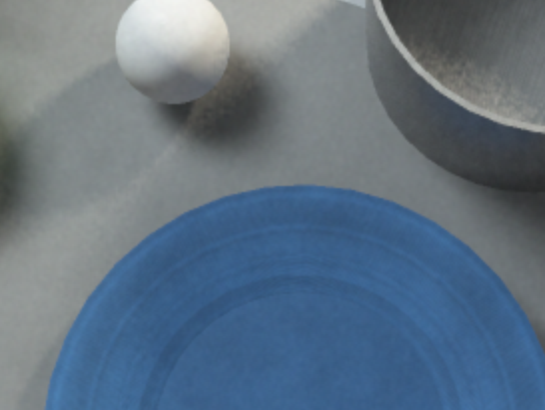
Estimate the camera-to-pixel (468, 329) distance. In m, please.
0.508 m
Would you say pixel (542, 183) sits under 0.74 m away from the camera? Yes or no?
yes
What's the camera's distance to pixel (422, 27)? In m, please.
0.559 m
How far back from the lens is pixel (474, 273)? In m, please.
0.512 m
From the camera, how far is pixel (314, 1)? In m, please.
0.572 m
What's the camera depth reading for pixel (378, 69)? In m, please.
0.520 m
